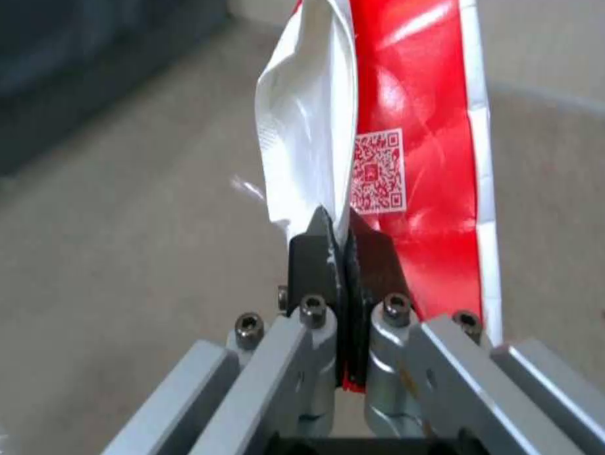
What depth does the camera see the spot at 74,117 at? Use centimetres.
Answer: Close to 67 centimetres.
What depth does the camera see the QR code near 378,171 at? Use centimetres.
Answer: Close to 16 centimetres.
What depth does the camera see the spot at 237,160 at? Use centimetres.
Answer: Close to 62 centimetres.
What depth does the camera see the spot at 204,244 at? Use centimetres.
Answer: Close to 51 centimetres.
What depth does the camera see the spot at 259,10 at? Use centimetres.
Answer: Close to 88 centimetres.
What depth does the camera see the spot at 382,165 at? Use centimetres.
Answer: Close to 16 centimetres.
